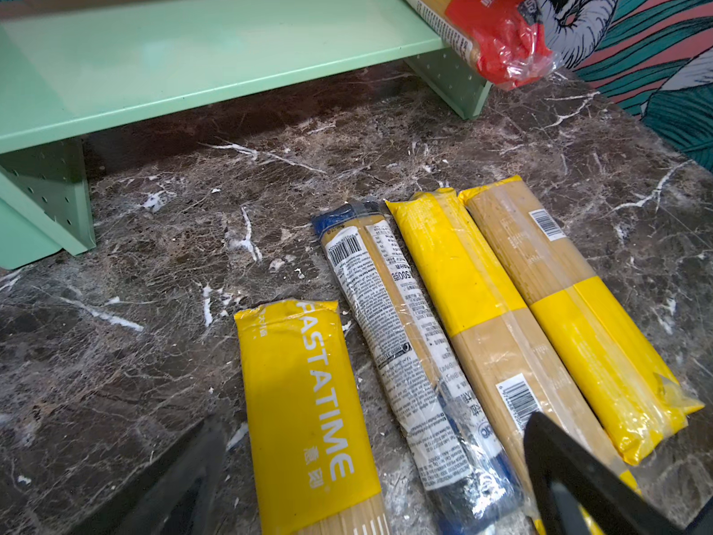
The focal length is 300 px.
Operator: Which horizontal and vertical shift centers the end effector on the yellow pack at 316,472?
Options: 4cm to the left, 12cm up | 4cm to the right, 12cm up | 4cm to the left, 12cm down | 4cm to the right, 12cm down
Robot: 4cm to the left, 12cm down
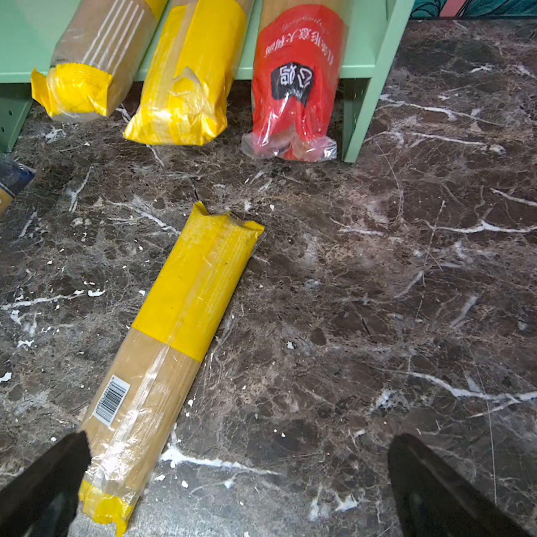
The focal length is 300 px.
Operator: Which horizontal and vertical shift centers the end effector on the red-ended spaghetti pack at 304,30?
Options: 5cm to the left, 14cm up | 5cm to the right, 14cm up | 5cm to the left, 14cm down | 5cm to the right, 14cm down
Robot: 5cm to the right, 14cm up
